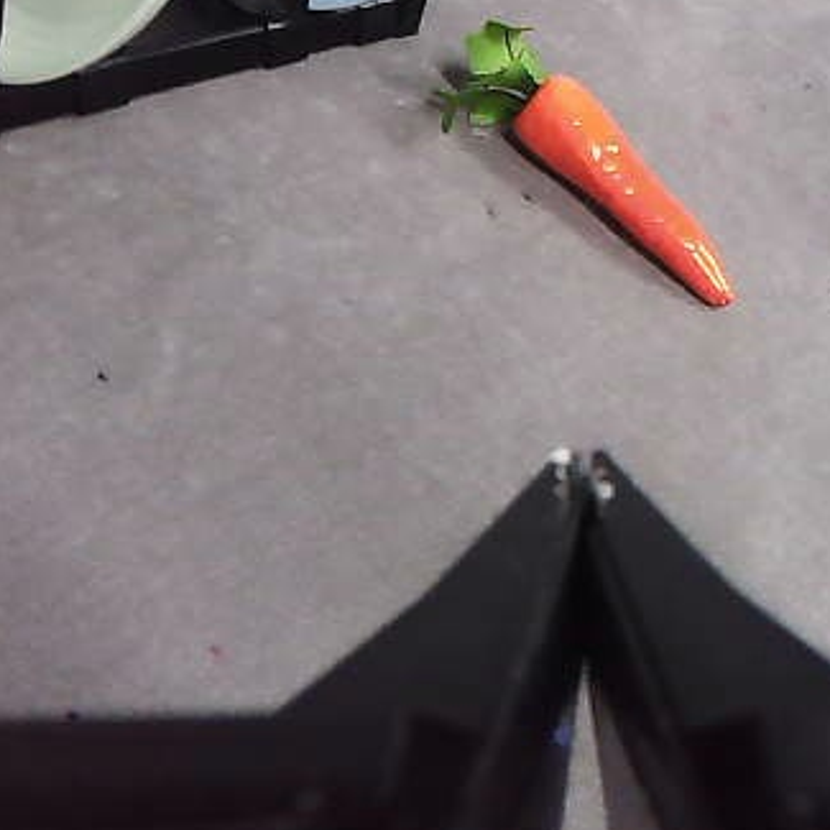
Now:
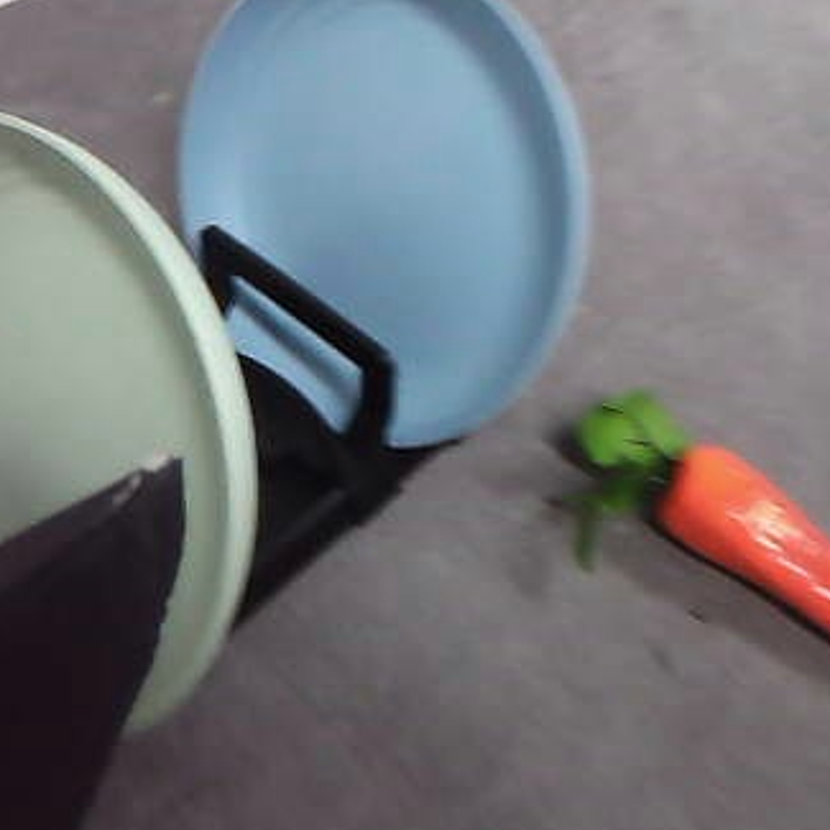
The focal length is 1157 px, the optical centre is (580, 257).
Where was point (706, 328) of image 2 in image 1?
[587, 40]
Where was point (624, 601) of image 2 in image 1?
[471, 172]
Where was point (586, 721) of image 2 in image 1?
[420, 227]
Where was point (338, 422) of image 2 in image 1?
out of view
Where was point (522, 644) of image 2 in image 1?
[382, 171]
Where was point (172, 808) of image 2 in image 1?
on the gripper
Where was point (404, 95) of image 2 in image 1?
out of view
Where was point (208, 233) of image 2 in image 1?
out of view
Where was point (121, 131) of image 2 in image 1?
out of view
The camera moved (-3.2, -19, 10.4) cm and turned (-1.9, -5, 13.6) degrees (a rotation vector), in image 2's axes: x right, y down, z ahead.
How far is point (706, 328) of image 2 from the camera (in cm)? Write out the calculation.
In image 1: (587, 40)
Lens distortion: small
With the camera's turn undone = (587, 40) rotated by (1.9, 5, -13.6) degrees = (631, -8)
Parallax in y = -8 - 328 = -336 px
Pixels from centre = -8 - 257 = -265 px
Depth = (focal length * move down - pixels from centre * move ahead) / parallax = (1157 * (-19) - (-265) * 10.4) / (-336) = (-21983 - (-2756)) / (-336) = -19227 / (-336) = 57.2 cm
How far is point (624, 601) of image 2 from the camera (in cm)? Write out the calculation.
In image 1: (471, 172)
Lens distortion: small
With the camera's turn undone = (471, 172) rotated by (1.9, 5, -13.6) degrees = (550, 150)
Parallax in y = 150 - 601 = -451 px
Pixels from centre = 150 - 257 = -107 px
Depth = (focal length * move down - pixels from centre * move ahead) / parallax = (1157 * (-19) - (-107) * 10.4) / (-451) = (-21983 - (-1112.8)) / (-451) = -20870.2 / (-451) = 46.3 cm
